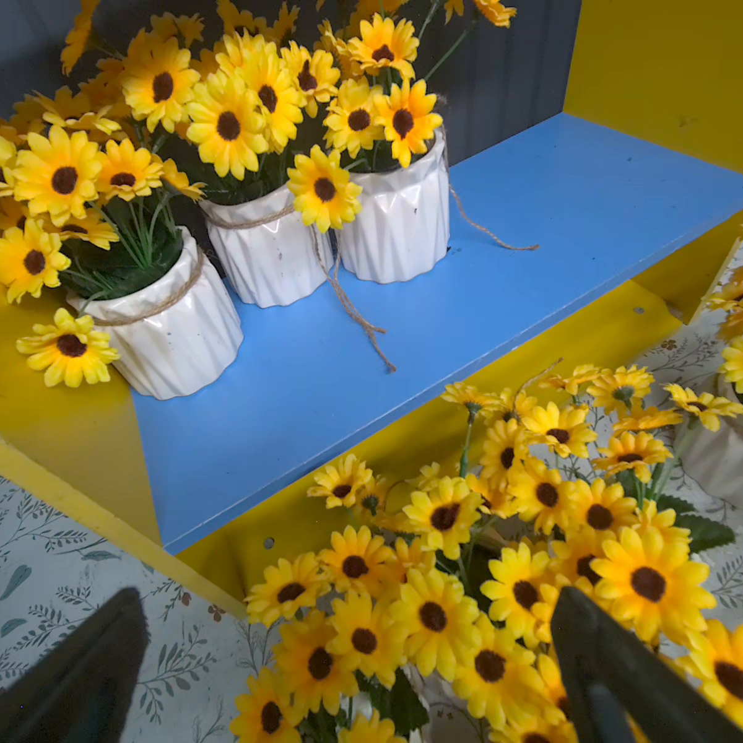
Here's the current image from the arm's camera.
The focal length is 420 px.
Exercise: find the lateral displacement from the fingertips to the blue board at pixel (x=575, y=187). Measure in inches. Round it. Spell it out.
right eight inches
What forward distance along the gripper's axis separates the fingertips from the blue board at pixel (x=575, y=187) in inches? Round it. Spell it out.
thirteen inches
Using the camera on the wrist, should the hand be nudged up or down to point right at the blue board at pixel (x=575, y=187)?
up
